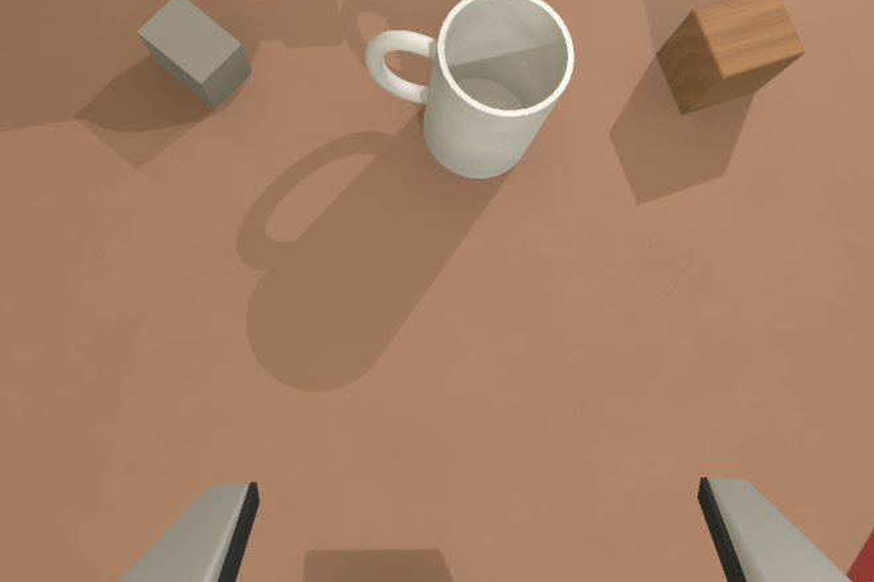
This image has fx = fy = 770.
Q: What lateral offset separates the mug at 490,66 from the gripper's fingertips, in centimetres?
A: Just about 1.4 centimetres right.
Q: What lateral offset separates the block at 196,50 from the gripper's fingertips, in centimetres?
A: Just about 14.7 centimetres left.
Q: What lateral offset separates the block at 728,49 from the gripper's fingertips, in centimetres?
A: Just about 14.8 centimetres right.
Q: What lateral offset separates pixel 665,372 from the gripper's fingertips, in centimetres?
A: Just about 11.5 centimetres right.
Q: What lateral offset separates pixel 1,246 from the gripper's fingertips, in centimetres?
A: Just about 25.4 centimetres left.
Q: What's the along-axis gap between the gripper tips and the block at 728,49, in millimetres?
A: 343 millimetres.
